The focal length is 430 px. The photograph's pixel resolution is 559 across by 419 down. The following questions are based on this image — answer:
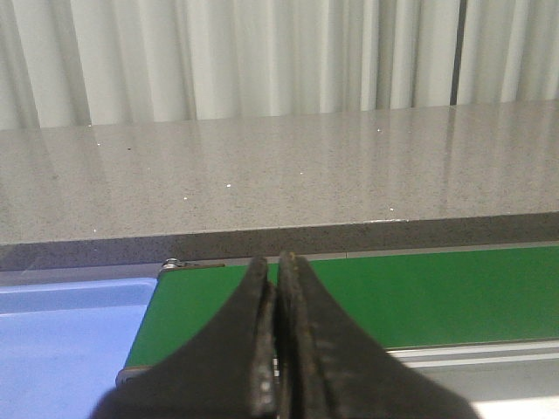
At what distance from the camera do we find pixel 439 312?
1.364ft

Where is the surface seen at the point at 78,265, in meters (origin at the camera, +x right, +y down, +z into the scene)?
(-0.263, 0.099, 0.562)

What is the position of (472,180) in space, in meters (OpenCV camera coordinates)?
(0.292, -0.015, 0.655)

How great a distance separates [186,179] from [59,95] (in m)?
0.616

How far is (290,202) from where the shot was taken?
0.617m

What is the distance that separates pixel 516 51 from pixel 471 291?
0.896 metres

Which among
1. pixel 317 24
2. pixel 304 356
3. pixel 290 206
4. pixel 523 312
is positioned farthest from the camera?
pixel 317 24

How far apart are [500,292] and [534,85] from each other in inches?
36.12

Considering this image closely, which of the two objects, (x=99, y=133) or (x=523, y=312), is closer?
(x=523, y=312)

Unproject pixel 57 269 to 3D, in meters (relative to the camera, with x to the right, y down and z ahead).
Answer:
(-0.291, 0.103, 0.564)

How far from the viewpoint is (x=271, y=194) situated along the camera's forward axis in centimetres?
64.8

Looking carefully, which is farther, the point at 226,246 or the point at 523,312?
the point at 226,246

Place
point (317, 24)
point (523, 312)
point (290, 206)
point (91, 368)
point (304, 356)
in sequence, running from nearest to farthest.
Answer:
point (304, 356) → point (523, 312) → point (91, 368) → point (290, 206) → point (317, 24)

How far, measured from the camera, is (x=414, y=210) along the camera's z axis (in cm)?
57.1

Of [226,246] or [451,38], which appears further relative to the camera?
[451,38]

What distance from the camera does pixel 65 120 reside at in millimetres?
1148

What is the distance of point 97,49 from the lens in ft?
3.521

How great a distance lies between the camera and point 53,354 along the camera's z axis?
0.493 meters

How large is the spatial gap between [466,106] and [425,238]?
0.708 metres

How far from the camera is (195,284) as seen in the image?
1.590 ft

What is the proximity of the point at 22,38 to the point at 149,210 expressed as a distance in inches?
28.82

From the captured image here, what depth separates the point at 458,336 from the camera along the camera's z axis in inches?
15.23

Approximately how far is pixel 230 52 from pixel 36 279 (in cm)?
73.4
